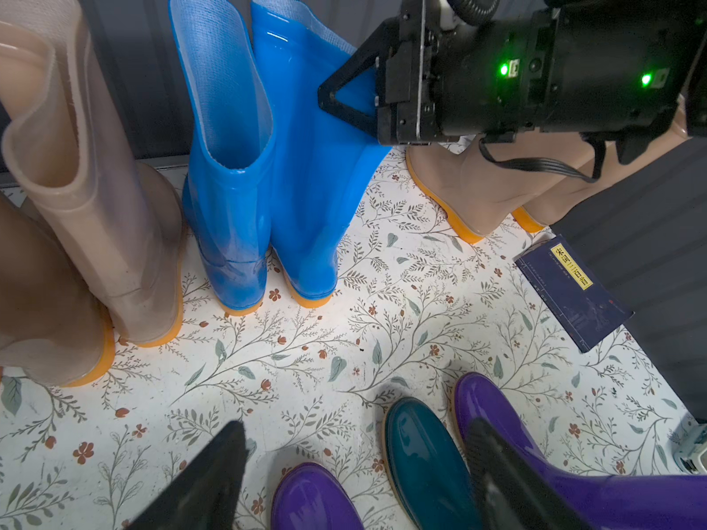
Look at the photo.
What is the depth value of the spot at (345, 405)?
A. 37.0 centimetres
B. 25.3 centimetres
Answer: A.
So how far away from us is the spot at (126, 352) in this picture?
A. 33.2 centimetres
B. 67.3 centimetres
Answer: A.
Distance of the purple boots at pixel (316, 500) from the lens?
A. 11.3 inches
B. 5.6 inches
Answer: A.
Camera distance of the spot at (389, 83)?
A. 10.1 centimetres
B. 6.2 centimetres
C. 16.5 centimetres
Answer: C.
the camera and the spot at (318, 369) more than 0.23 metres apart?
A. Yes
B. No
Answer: A.
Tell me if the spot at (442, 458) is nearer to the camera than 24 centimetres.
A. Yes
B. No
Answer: B.
